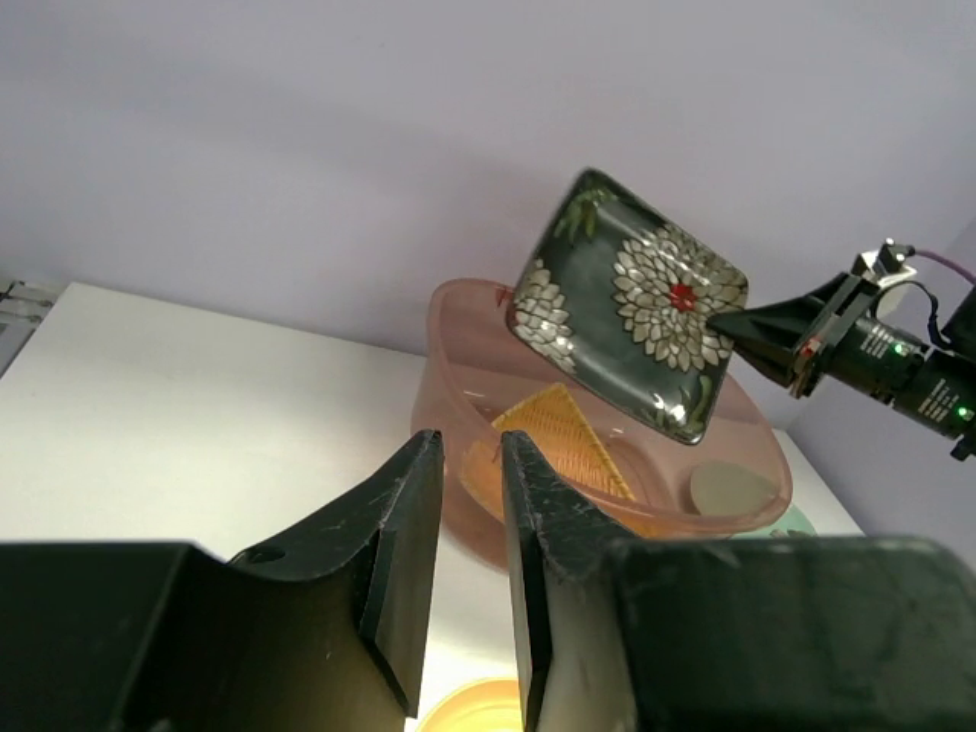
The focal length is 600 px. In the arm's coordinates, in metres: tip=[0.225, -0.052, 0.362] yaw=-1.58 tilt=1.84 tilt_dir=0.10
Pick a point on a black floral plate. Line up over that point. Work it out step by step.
Black floral plate: at (618, 293)
Where the gripper would land: below the image
Gap right in the image: about 0.156 m
Gap up in the image: about 0.346 m
Image right, in the arm's axes = (cos(yaw), sin(yaw)) = (cos(-1.58), sin(-1.58)) = (-0.009, -1.000)
Image up, in the arm's axes = (-sin(yaw), cos(yaw)) = (1.000, -0.009)
Move = gap right * image right + gap up * image up = 0.156 * (-0.009, -1.000) + 0.346 * (1.000, -0.009) = (0.345, -0.159) m
Target = tip + move = (0.225, -0.052) + (0.345, -0.159) = (0.570, -0.211) m
Length of the move = sqrt(0.345^2 + (-0.159)^2) = 0.380 m
Lined up already (within 0.02 m)? 0.380 >= 0.02, so no
